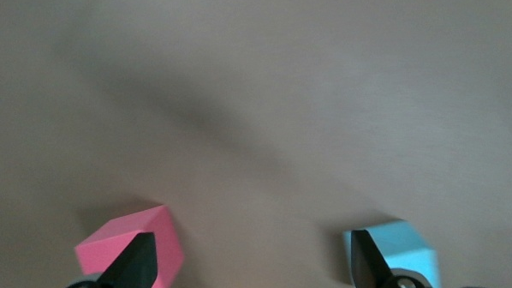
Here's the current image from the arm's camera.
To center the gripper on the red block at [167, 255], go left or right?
left
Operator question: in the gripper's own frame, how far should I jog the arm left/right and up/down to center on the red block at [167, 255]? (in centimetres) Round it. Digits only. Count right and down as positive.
[-9, 9]
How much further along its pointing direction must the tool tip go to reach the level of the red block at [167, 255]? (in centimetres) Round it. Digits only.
13
